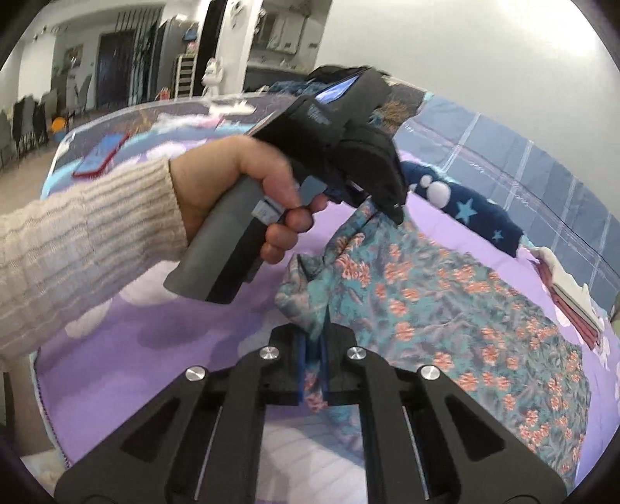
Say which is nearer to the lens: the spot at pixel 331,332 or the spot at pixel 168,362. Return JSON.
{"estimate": "spot at pixel 331,332"}

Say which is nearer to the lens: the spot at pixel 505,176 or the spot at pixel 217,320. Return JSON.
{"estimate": "spot at pixel 217,320"}

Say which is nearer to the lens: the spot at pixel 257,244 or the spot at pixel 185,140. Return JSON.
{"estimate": "spot at pixel 257,244"}

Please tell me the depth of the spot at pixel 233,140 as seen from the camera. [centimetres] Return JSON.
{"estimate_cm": 11.9}

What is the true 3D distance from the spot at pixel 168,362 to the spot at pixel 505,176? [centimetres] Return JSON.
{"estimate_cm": 117.1}

